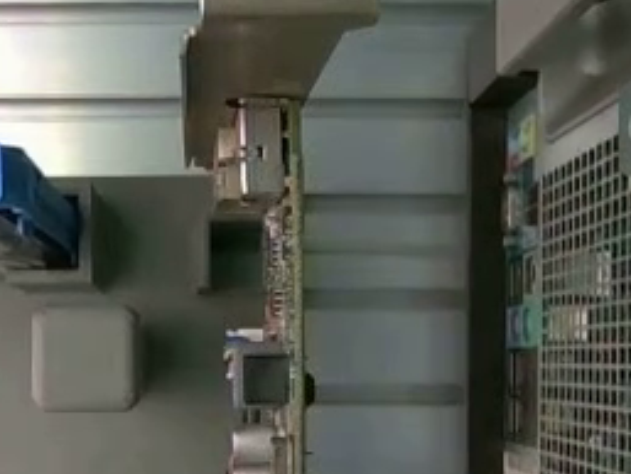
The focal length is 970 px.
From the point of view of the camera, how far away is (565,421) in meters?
0.330

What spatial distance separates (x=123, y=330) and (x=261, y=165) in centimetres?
11.3

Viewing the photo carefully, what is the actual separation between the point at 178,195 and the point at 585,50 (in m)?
0.163

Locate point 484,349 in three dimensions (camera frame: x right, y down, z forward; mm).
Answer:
(67, 46, 397)

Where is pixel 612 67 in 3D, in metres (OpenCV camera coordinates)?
(0.088, -0.049, 0.312)

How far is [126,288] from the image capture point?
0.398 metres

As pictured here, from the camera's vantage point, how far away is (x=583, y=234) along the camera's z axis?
325mm

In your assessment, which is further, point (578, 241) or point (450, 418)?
point (450, 418)

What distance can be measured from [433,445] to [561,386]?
0.282ft

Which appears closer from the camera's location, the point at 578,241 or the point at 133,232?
the point at 578,241

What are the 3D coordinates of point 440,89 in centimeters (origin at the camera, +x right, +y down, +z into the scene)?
(5.1, -6.0, 42.5)

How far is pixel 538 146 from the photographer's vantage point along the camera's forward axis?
14.63 inches

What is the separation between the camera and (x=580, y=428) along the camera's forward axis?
31.7 cm

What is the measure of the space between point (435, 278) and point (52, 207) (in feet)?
0.569

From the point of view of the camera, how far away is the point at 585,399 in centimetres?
31.4

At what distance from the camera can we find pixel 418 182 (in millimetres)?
420

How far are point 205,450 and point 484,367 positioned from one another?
0.119 meters

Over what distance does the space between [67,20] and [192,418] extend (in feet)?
0.575

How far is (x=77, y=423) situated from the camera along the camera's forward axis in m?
0.390

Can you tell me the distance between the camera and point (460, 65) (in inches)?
16.84
